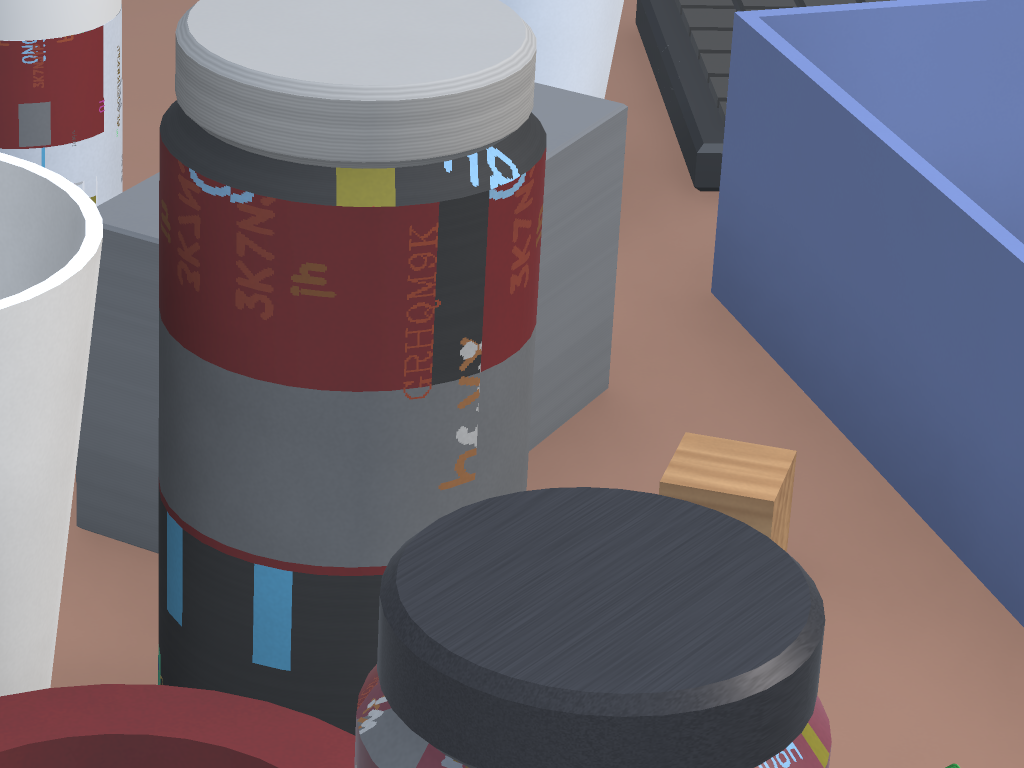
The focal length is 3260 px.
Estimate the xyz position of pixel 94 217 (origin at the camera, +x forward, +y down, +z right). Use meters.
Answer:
(0.571, -0.029, -0.073)

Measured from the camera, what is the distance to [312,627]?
58.4 centimetres

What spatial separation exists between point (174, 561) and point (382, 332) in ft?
0.23

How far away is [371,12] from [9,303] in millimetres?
87

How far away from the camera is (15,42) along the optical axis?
722mm

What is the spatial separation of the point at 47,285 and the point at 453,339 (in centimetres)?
7.1

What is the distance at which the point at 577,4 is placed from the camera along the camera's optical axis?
32.71 inches

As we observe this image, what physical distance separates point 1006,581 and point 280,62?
0.22m

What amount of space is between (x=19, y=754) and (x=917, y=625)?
0.22 meters

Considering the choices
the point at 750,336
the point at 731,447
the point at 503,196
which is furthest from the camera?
the point at 750,336

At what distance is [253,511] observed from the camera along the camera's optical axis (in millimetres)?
577

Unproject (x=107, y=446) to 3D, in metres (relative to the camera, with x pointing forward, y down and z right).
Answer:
(0.687, 0.013, -0.085)

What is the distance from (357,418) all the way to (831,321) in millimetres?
219

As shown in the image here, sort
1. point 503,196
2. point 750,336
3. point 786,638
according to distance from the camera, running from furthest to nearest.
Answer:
point 750,336 → point 503,196 → point 786,638

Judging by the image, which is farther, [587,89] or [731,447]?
[587,89]

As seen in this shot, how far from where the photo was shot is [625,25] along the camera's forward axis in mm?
1003

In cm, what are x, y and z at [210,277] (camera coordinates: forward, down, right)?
(56.4, -1.8, -5.2)

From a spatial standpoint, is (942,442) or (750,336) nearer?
(942,442)

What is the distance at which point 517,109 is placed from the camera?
1.845ft

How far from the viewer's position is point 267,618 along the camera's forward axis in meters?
0.58

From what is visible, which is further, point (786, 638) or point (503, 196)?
point (503, 196)

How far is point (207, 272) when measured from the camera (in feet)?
1.85

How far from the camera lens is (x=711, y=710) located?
0.40 meters
